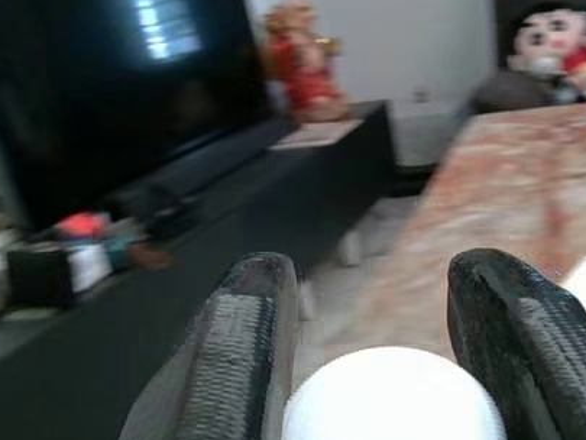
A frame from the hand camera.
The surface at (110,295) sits 1.038 meters from the camera.
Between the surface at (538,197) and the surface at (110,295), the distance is 0.735 meters.
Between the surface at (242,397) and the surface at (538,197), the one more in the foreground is the surface at (242,397).
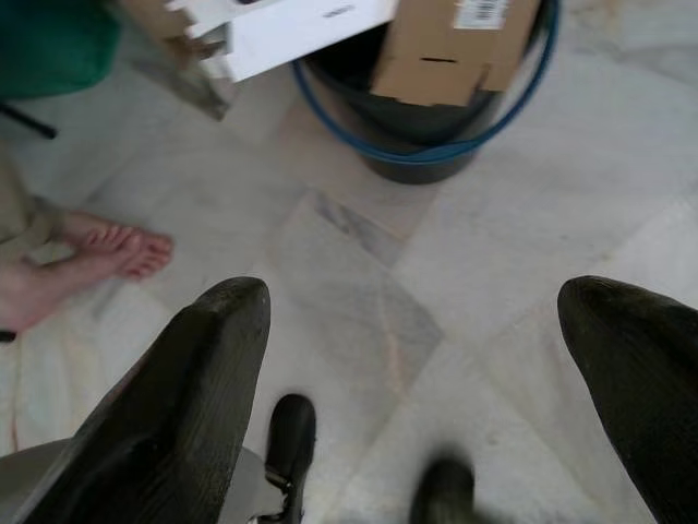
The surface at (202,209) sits 0.815 meters from the camera.
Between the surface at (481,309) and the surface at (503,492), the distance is 0.256 meters.
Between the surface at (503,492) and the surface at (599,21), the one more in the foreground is the surface at (503,492).
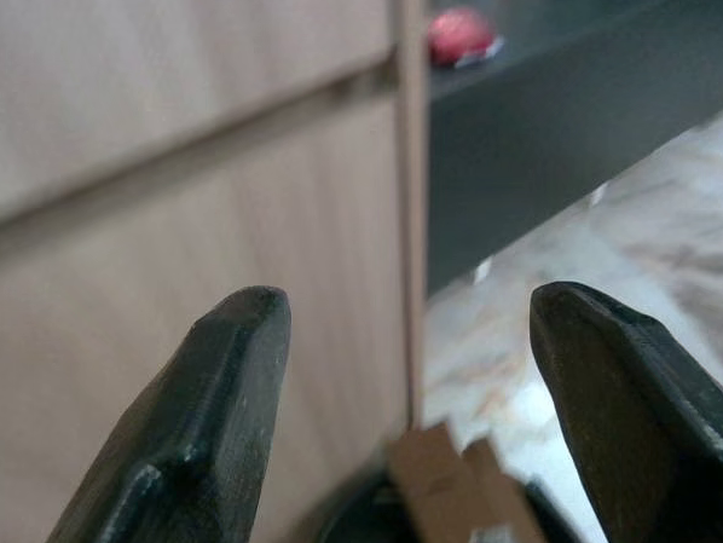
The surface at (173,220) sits 0.236 meters from the camera.
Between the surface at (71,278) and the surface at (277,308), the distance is 0.175 meters.
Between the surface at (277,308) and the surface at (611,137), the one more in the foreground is the surface at (277,308).
